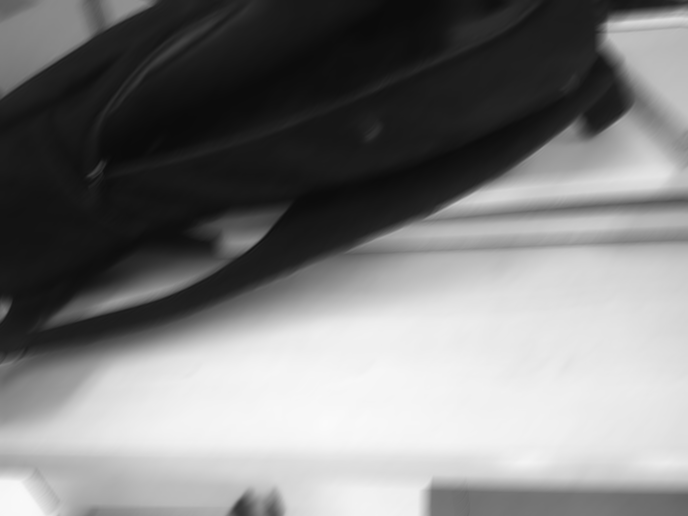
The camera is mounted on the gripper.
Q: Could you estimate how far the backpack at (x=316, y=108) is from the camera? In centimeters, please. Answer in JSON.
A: {"answer_cm": 26.8}
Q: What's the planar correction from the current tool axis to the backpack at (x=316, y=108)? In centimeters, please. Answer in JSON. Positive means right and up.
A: {"right_cm": 0.8, "up_cm": 2.7}
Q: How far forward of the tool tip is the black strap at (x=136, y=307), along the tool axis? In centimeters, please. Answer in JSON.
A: {"answer_cm": 19.4}
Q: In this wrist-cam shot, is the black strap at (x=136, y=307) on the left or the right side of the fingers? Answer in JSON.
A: {"answer": "left"}
